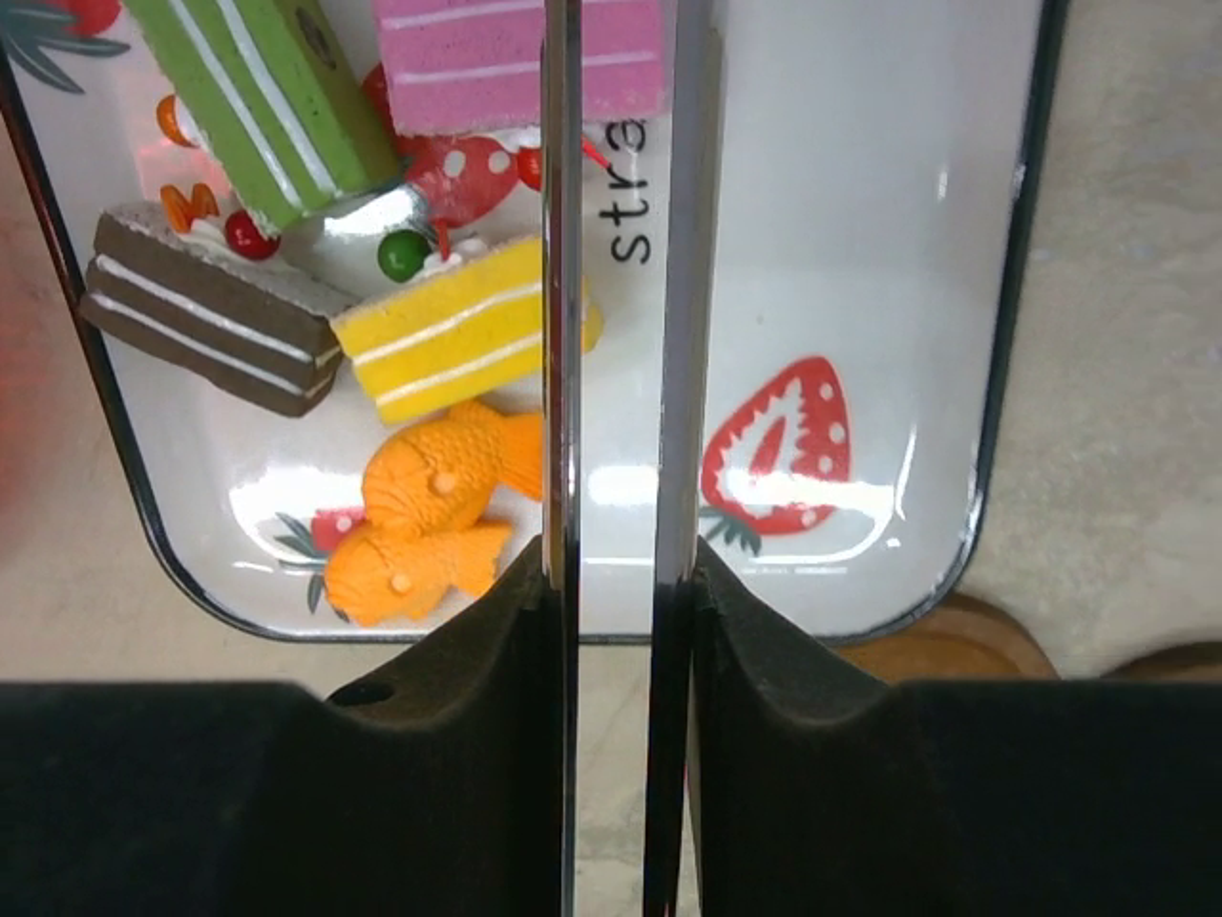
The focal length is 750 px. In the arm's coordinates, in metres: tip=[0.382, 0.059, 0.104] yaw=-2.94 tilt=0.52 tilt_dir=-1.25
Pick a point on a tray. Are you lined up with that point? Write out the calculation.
Tray: at (881, 138)
Going straight down, the gripper lands at: (641, 413)
Offset right in the picture ≈ 0.063 m
Offset up in the picture ≈ 0.078 m
Picture right, in the arm's axes = (cos(yaw), sin(yaw)) = (cos(-2.94), sin(-2.94)) = (-0.980, -0.200)
Picture up, in the arm's axes = (-sin(yaw), cos(yaw)) = (0.200, -0.980)
Move = offset right × picture right + offset up × picture up = 0.063 × (-0.980, -0.200) + 0.078 × (0.200, -0.980) = (-0.046, -0.089) m
New position = tip + move = (0.382, 0.059) + (-0.046, -0.089) = (0.336, -0.030) m
Distance to move = √((-0.046)² + (-0.089)²) = 0.100 m
Lined up (within 0.02 m)? 0.100 ≥ 0.02, so no
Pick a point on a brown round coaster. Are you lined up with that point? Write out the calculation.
Brown round coaster: at (965, 639)
Going straight down, the gripper lands at: (641, 413)
Offset right in the picture ≈ 0.109 m
Offset up in the picture ≈ -0.077 m
Picture right, in the arm's axes = (cos(yaw), sin(yaw)) = (cos(-2.94), sin(-2.94)) = (-0.980, -0.200)
Picture up, in the arm's axes = (-sin(yaw), cos(yaw)) = (0.200, -0.980)
Move = offset right × picture right + offset up × picture up = 0.109 × (-0.980, -0.200) + (-0.077) × (0.200, -0.980) = (-0.122, 0.054) m
New position = tip + move = (0.382, 0.059) + (-0.122, 0.054) = (0.260, 0.113) m
Distance to move = √((-0.122)² + 0.054²) = 0.133 m
Lined up (within 0.02 m)? 0.133 ≥ 0.02, so no
